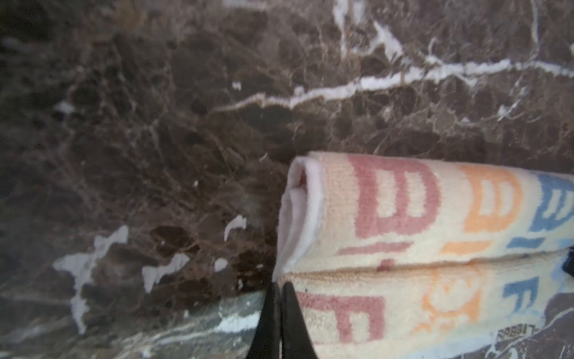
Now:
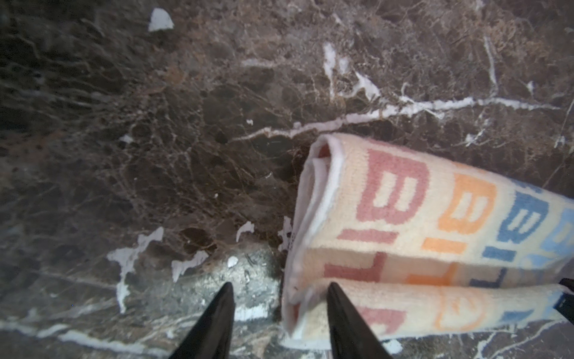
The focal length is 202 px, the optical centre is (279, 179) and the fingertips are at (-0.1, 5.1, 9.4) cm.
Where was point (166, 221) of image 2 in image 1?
[130, 218]
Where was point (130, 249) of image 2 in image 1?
[84, 254]
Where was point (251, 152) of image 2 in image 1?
[240, 126]
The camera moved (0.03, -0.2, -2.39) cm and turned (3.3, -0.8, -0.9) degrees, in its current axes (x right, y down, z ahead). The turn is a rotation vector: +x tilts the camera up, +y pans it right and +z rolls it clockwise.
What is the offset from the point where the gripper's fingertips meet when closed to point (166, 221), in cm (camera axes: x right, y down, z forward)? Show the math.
Same point in image 1: (130, 218)
Lens distortion: small
Corrected for the turn = (130, 218) rotated by (-3.3, 0.8, 0.9) degrees = (132, 227)
Parallax in x = 132 − 166 = -34 px
Pixels from centre = 132 − 279 = -147 px
Depth = (focal length × move right − pixels from centre × move ahead) / parallax = (202 × 0.03 − (-147) × (-2.39)) / (-34) = (6.06 − 351.33) / (-34) = -345.27 / (-34) = 10.2 cm
Right of the camera = (x − centre x) × depth / focal length = (166 − 279) × 10.2 / 202 = -5.7 cm
Down from the camera = (y − centre y) × depth / focal length = (221 − 179) × 10.2 / 202 = 2.1 cm
Offset = (right, down, depth) − fingertips = (-5.7, 2.1, 10.2) − (-0.1, 5.1, 9.4) = (-5.6, -3.0, 0.8) cm
Between the fingers? no
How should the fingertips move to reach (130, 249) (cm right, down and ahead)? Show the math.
Same point in image 1: (84, 254)
Lens distortion: small
Corrected for the turn = (84, 254) rotated by (-3.3, 0.8, 0.9) degrees = (84, 263)
Parallax in x = 84 − 130 = -46 px
Pixels from centre = 84 − 279 = -195 px
Depth = (focal length × move right − pixels from centre × move ahead) / parallax = (202 × 0.03 − (-195) × (-2.39)) / (-46) = (6.06 − 466.05) / (-46) = -459.99 / (-46) = 10.0 cm
Right of the camera ≈ -7.4 cm
Down from the camera ≈ 3.2 cm
Offset = (right, down, depth) − fingertips = (-7.4, 3.2, 10.0) − (-0.1, 5.1, 9.4) = (-7.3, -1.9, 0.6) cm
Between the fingers? no
